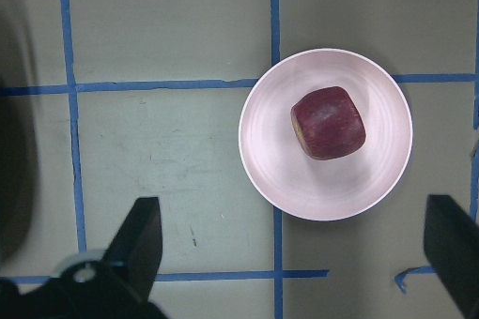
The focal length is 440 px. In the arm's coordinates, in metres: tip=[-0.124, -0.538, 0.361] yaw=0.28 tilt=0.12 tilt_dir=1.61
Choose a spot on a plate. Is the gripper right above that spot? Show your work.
Plate: at (337, 189)
Where the gripper would land: (268, 107)
Offset right in the image ≈ 0.081 m
Offset up in the image ≈ -0.098 m
Image right, in the arm's axes = (cos(yaw), sin(yaw)) = (cos(0.28), sin(0.28)) = (0.961, 0.276)
Image up, in the arm's axes = (-sin(yaw), cos(yaw)) = (-0.276, 0.961)
Move = offset right × image right + offset up × image up = 0.081 × (0.961, 0.276) + (-0.098) × (-0.276, 0.961) = (0.105, -0.072) m
Goal = tip + move = (-0.124, -0.538) + (0.105, -0.072) = (-0.019, -0.610) m
Length of the move = √(0.105² + (-0.072)²) = 0.127 m
Lined up (within 0.02 m)? 0.127 ≥ 0.02, so no
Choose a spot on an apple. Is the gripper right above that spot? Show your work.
Apple: at (326, 118)
Where the gripper would land: (268, 107)
Offset right in the image ≈ 0.056 m
Offset up in the image ≈ -0.005 m
Image right, in the arm's axes = (cos(yaw), sin(yaw)) = (cos(0.28), sin(0.28)) = (0.961, 0.276)
Image up, in the arm's axes = (-sin(yaw), cos(yaw)) = (-0.276, 0.961)
Move = offset right × image right + offset up × image up = 0.056 × (0.961, 0.276) + (-0.005) × (-0.276, 0.961) = (0.055, 0.011) m
Goal = tip + move = (-0.124, -0.538) + (0.055, 0.011) = (-0.069, -0.527) m
Length of the move = √(0.055² + 0.011²) = 0.056 m
Lined up (within 0.02 m)? 0.056 ≥ 0.02, so no
